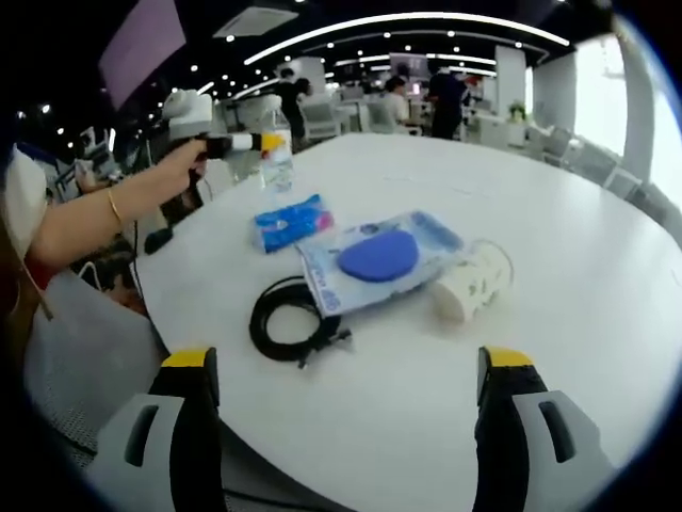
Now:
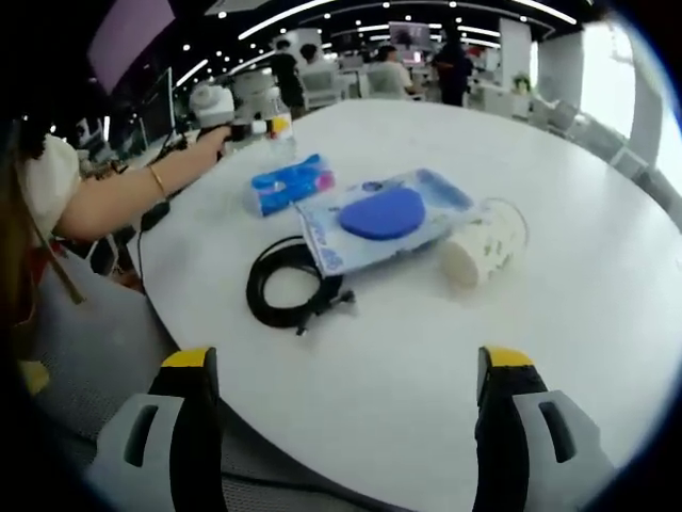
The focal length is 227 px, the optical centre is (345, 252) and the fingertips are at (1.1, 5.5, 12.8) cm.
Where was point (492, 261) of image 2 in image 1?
[477, 300]
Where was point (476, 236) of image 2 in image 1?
[463, 278]
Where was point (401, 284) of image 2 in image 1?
[395, 322]
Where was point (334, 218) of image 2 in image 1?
[333, 259]
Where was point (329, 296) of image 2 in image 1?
[328, 334]
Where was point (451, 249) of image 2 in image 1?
[439, 290]
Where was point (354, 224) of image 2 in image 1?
[352, 267]
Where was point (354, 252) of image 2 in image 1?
[351, 293]
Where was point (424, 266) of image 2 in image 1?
[417, 305]
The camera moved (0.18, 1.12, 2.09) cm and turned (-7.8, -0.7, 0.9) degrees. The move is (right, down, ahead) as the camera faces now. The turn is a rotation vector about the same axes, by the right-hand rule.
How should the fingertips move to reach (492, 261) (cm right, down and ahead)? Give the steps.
In image 1: (477, 300)
Lens distortion: too large to triangulate
Estimated depth ≈ 17.1 cm
Right of the camera ≈ 13.1 cm
Down from the camera ≈ 0.8 cm
From the fingertips = (right, down, depth) - fingertips = (13.1, 0.8, 17.1) - (1.1, 5.5, 12.8) = (12.0, -4.7, 4.3) cm
Between the fingers? no
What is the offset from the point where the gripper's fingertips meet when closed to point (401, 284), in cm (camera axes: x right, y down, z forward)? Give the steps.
In image 1: (395, 322)
Lens distortion: small
Corrected for the turn = (395, 322) rotated by (7.8, 0.7, -0.9) degrees = (397, 289)
Parallax in y = 289 - 284 = 5 px, too small to triangulate
Estimated depth ≈ 21.7 cm
Right of the camera ≈ 5.5 cm
Down from the camera ≈ 3.2 cm
From the fingertips = (right, down, depth) - fingertips = (5.5, 3.2, 21.7) - (1.1, 5.5, 12.8) = (4.4, -2.3, 8.9) cm
Between the fingers? no
